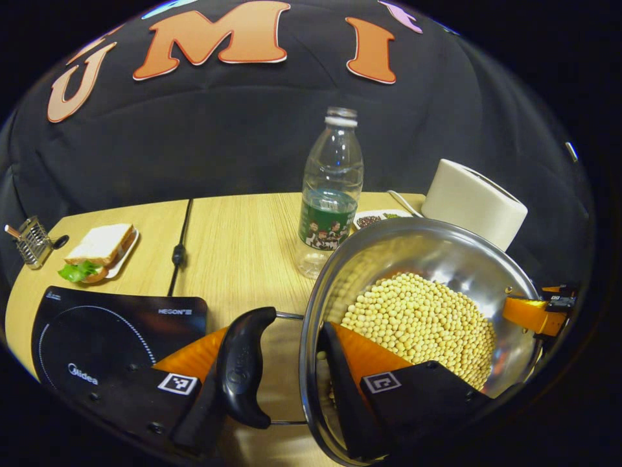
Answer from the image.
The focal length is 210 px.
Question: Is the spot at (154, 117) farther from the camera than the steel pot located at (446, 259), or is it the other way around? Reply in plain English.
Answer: Of the spot at (154, 117) and the steel pot located at (446, 259), the more distant from the viewpoint is the spot at (154, 117).

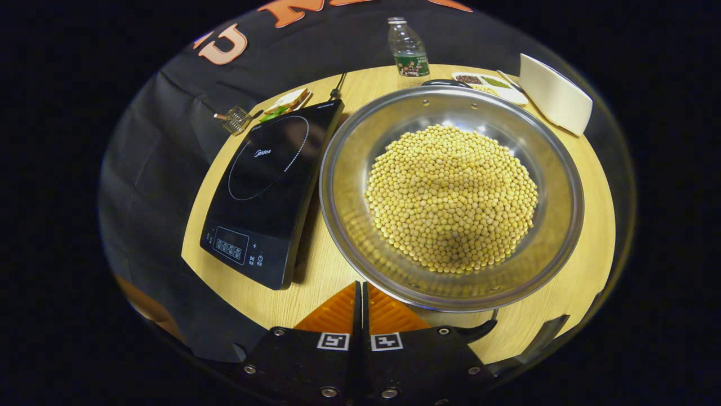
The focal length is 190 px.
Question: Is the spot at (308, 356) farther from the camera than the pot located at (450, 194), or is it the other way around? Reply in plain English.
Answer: Of the spot at (308, 356) and the pot located at (450, 194), the more distant from the viewpoint is the pot located at (450, 194).

